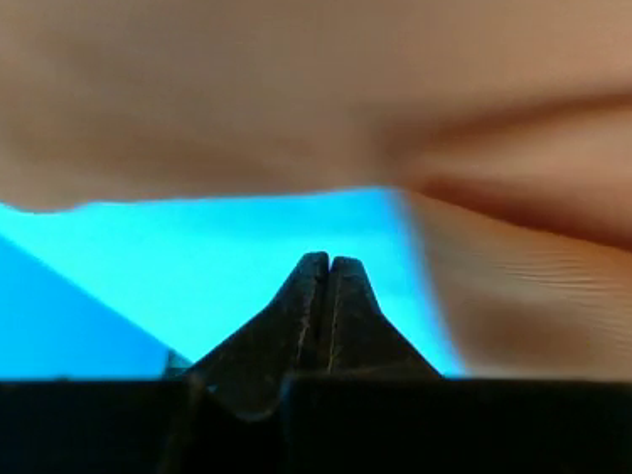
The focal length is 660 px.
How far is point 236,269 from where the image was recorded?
0.697ft

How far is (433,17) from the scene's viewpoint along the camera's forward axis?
10.7 cm

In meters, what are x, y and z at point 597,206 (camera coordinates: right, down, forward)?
(0.063, -0.007, 0.143)

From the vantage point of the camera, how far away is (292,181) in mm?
160

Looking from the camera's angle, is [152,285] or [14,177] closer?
[14,177]

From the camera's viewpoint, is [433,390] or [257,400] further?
[257,400]

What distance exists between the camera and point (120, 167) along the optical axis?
169 mm

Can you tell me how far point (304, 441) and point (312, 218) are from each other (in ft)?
0.46

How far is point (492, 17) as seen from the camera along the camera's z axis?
0.10 meters

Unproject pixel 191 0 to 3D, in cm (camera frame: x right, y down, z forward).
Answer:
(-2.2, -4.1, 11.4)

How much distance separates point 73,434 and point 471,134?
0.11m

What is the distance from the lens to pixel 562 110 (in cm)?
12.0

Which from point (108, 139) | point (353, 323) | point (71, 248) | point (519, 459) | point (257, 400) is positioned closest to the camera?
point (519, 459)

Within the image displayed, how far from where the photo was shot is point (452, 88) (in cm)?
12.1

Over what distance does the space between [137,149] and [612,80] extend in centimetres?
10.7

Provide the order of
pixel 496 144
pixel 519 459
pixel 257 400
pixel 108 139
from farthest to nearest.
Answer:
pixel 108 139 → pixel 496 144 → pixel 257 400 → pixel 519 459

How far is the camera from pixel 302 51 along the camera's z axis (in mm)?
120

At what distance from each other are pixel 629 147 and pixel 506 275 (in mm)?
46

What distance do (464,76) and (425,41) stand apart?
0.035 ft

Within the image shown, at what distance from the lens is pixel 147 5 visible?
0.384ft

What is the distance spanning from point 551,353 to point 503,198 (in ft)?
0.18

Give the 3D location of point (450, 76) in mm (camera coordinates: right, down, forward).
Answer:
(25, -29, 118)

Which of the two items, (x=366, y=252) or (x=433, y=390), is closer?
(x=433, y=390)
